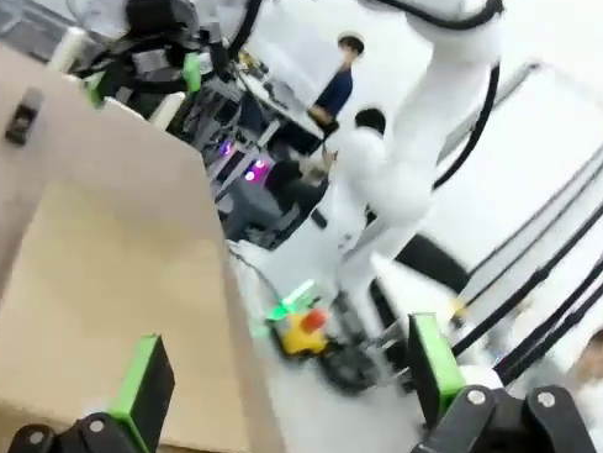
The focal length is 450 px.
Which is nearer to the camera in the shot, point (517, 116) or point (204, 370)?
point (204, 370)

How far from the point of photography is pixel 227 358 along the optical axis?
0.355 metres

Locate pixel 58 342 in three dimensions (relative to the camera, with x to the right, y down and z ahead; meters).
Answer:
(-0.153, 0.076, 0.249)

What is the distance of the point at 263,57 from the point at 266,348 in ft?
6.686

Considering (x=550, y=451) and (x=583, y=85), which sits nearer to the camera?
(x=550, y=451)

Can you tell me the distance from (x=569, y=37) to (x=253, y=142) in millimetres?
2262

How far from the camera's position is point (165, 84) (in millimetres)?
428

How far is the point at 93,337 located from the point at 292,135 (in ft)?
8.358

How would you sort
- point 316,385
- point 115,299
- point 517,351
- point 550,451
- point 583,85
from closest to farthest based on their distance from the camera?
point 550,451 → point 115,299 → point 517,351 → point 316,385 → point 583,85

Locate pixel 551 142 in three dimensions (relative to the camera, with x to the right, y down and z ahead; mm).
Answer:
(1535, -494, 2405)

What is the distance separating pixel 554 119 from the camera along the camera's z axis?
2430 mm

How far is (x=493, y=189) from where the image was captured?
102.05 inches

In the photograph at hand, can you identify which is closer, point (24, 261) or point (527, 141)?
point (24, 261)

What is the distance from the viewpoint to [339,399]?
0.846 m

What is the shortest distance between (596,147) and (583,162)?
0.127 metres

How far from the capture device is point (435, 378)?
0.109 m

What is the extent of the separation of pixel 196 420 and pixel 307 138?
252.7 cm

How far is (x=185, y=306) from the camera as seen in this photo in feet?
1.202

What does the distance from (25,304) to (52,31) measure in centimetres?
353.1

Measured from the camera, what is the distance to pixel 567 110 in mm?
2378

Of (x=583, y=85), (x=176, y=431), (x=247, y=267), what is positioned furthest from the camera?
(x=583, y=85)

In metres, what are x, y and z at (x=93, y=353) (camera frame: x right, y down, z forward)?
(-0.135, 0.084, 0.262)

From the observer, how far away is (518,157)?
8.332 ft
